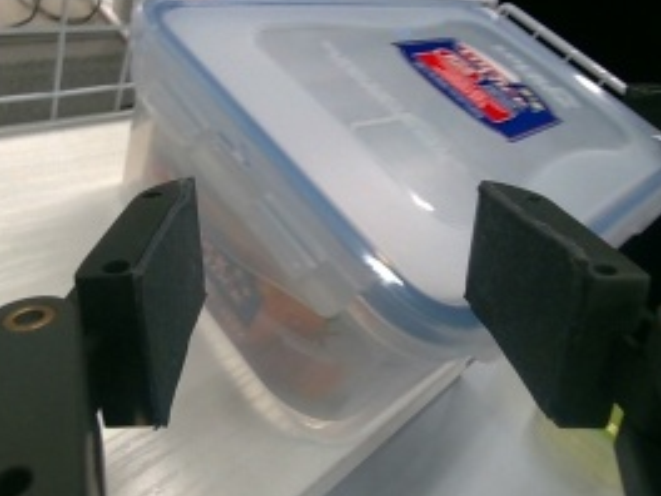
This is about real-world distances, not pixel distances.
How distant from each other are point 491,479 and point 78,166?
41.7 centimetres

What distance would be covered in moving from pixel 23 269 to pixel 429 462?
1.055 ft

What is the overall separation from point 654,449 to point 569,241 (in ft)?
0.10

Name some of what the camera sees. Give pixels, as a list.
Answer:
- container [371, 186]

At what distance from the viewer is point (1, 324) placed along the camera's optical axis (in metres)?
0.07

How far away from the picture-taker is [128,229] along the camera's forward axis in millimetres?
88

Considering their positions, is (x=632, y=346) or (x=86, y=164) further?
(x=86, y=164)

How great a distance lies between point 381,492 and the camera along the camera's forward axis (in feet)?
1.23

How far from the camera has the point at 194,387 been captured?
34.8 cm

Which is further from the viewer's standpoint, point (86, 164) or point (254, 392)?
point (86, 164)

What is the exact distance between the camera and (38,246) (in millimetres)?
384

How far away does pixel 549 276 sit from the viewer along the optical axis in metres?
0.09

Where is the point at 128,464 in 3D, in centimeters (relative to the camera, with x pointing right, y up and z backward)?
(-11.4, -12.2, -30.2)

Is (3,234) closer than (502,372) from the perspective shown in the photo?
Yes

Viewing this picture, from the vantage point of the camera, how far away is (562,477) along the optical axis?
17.75 inches

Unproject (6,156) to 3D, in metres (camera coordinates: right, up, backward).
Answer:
(-0.265, 0.075, -0.426)

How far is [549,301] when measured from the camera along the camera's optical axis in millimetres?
90
